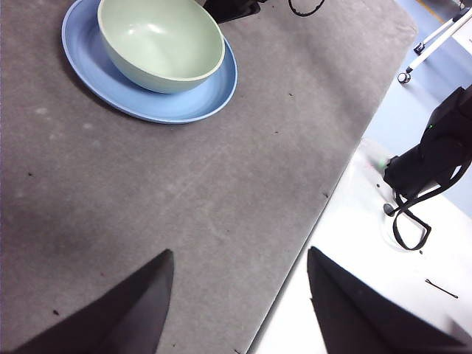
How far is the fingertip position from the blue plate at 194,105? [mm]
~310 millimeters.
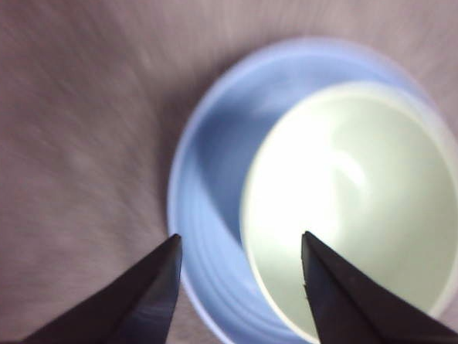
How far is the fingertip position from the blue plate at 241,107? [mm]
~119 millimeters.
